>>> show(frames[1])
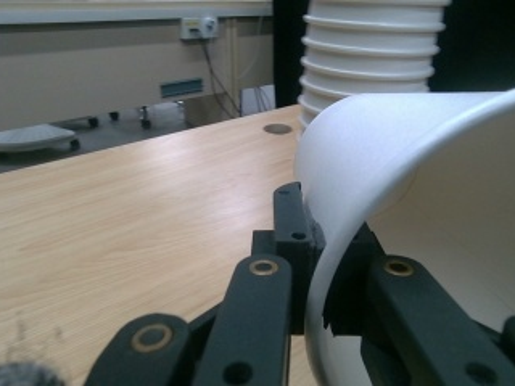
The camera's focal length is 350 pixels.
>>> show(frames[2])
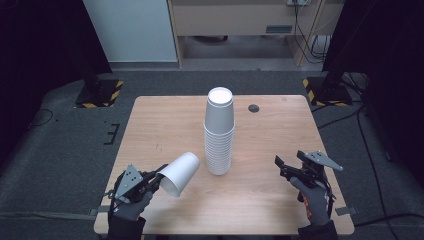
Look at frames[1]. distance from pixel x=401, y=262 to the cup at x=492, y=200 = 0.106 m.
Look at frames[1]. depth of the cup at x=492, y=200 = 0.148 m.
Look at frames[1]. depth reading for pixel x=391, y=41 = 0.197 m.
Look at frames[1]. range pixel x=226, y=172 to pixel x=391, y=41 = 0.292 m.
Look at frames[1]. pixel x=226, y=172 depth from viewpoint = 0.457 m.
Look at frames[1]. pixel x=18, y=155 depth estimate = 1.864 m.
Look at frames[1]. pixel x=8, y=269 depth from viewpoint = 0.305 m.
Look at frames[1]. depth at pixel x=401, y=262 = 0.073 m.
